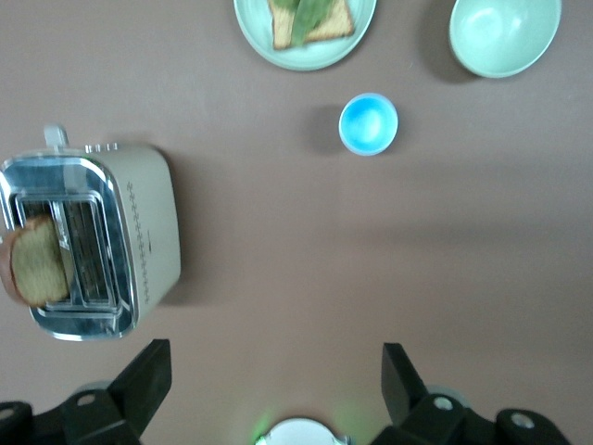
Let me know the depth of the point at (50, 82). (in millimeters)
approx. 569 mm
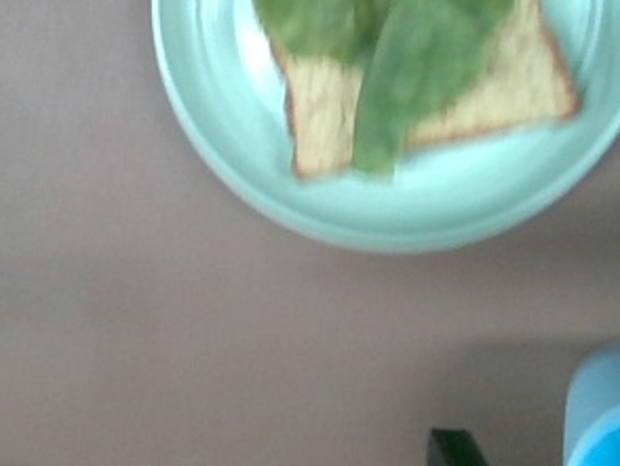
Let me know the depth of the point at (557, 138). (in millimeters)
approx. 334 mm
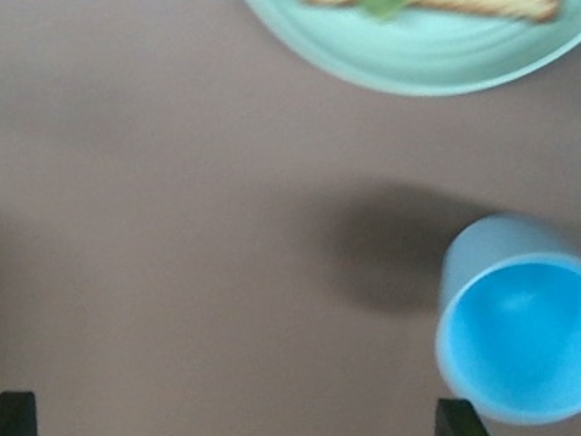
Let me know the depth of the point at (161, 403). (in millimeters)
approx. 416 mm
